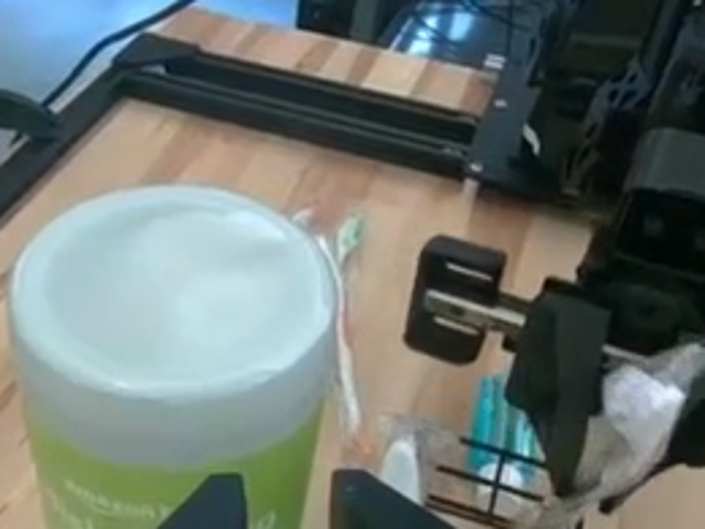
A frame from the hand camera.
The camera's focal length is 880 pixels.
Measure the straight-line distance from the point at (435, 120) to the point at (161, 218).
a: 19.6 inches b: 10.3 inches c: 37.2 inches
a
I need to know which of the point at (562, 302) and the point at (161, 218) is farther from the camera.
a: the point at (161, 218) b: the point at (562, 302)
b
In the actual world, the point at (562, 302) is how far from the point at (459, 259)?
a: 1.8 inches b: 3.1 inches
a
Could you tell me how far apart the point at (662, 177) and the point at (229, 340) really are?
a: 3.7 inches b: 7.2 inches c: 1.0 inches d: 1.9 inches
b
